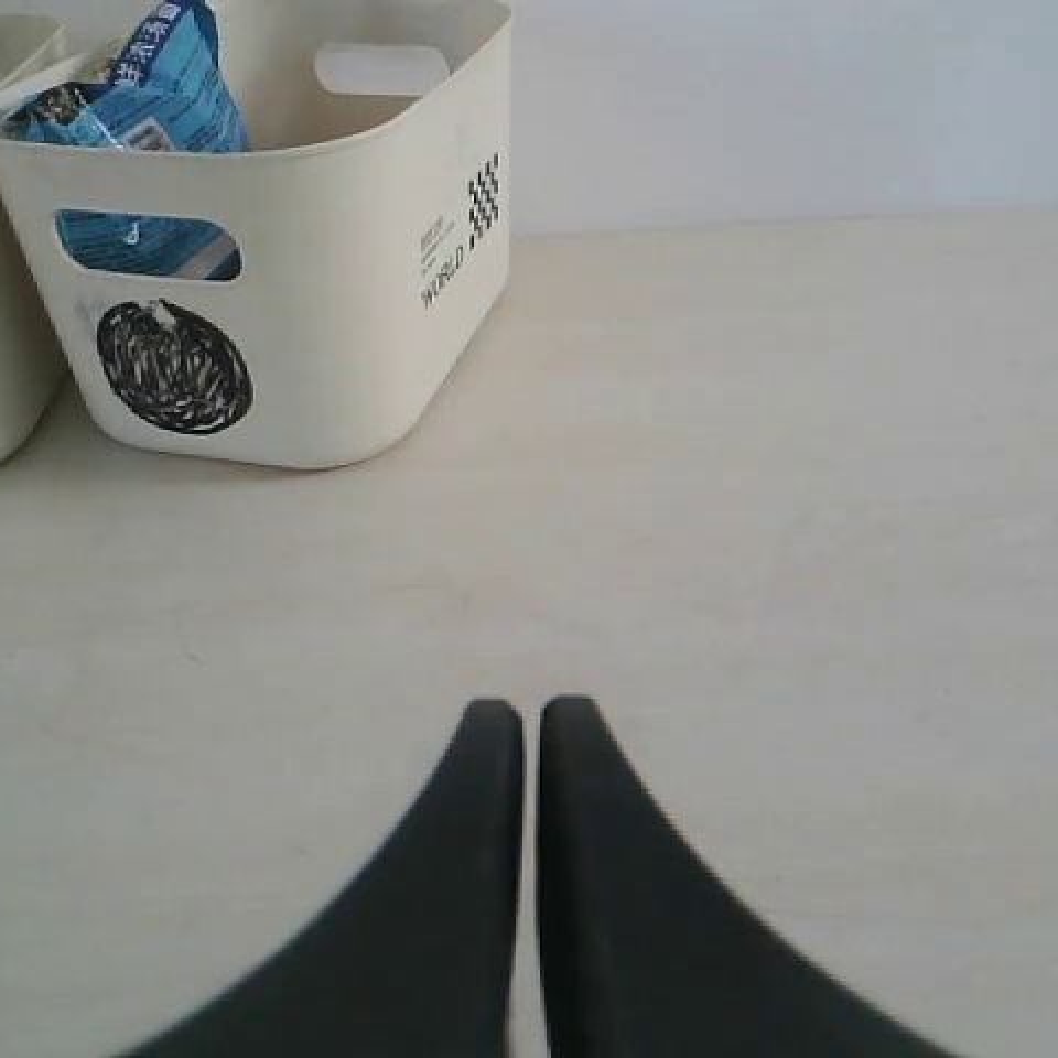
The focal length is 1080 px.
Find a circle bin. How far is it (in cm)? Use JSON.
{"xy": [263, 245], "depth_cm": 39.8}
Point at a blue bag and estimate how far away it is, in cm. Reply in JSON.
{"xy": [139, 91], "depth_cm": 47.0}
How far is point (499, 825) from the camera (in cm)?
8.9
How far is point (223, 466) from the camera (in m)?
0.48
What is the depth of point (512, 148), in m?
0.64
